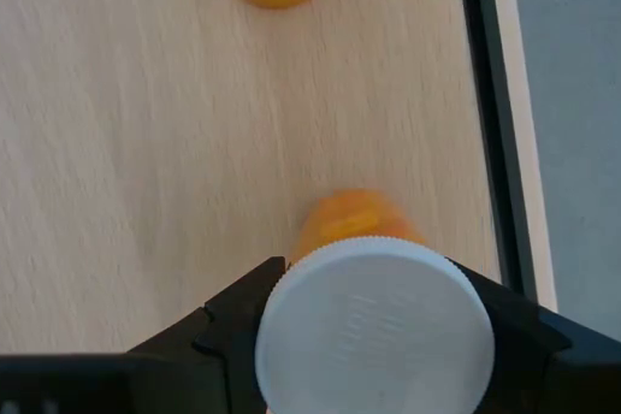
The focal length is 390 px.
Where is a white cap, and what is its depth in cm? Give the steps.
Pixel: (374, 342)
Endpoints: (260, 327), (490, 327)
Size in the image = 490 − 260 = 230 px
Actual size ≈ 4.0 cm
Distance = focal length × actual size / size in the image = 390 × 4.0 / 230 = 6.8 cm
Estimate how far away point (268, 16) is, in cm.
12.4
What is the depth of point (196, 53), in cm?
12.3
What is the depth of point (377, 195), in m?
0.136
